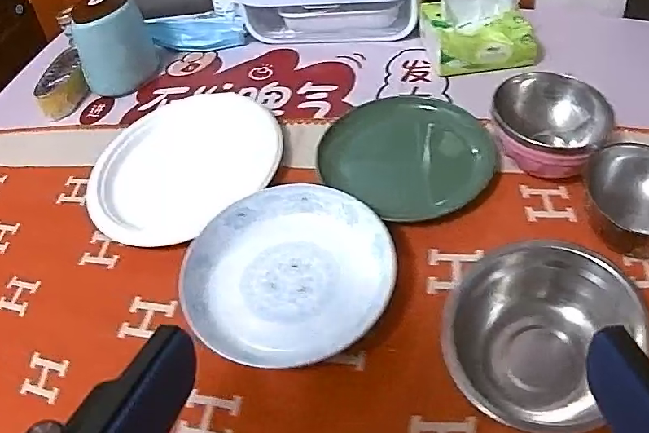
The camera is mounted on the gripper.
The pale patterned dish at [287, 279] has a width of eighteen centimetres.
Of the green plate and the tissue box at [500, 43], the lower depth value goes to the green plate.
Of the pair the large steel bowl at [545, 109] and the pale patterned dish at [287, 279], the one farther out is the large steel bowl.
